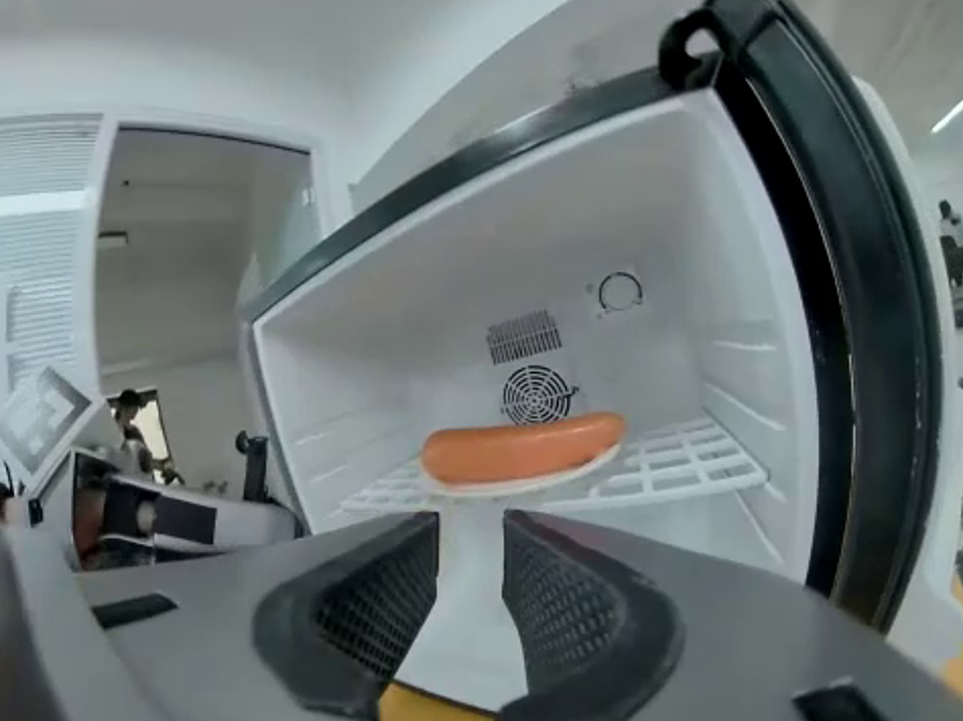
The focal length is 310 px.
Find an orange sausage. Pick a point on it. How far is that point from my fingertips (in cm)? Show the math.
Where the fingertips would meet: pixel (457, 504), depth ≈ 10.7 cm
Orange sausage: pixel (519, 447), depth ≈ 22.2 cm
Forward = object depth − fingertip depth = 22.2 − 10.7 = 11.5 cm
Right of the fingertips ≈ 3.9 cm
Down from the fingertips ≈ 1.2 cm
Distance = √(forward² + right² + down²) = √(11.5² + 3.9² + 1.2²) = 12.2 cm
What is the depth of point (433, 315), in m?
0.404
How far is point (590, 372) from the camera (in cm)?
33.1
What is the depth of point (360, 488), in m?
0.315
